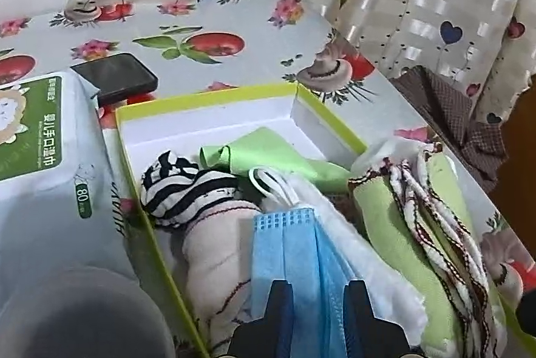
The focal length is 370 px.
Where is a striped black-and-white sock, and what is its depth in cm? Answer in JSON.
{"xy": [180, 185], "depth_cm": 17.0}
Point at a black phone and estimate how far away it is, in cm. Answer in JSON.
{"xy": [116, 76], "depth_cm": 29.3}
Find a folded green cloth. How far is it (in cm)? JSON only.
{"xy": [274, 155], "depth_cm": 19.0}
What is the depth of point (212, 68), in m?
0.356
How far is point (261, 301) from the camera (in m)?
0.127
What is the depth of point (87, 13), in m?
0.394
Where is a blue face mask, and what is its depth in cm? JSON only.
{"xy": [305, 276], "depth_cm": 13.0}
